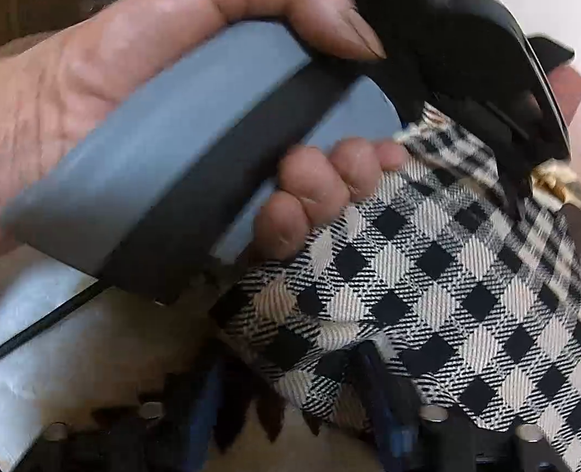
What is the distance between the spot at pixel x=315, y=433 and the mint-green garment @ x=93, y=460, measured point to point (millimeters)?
Not in this picture.

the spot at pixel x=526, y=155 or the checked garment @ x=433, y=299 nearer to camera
checked garment @ x=433, y=299

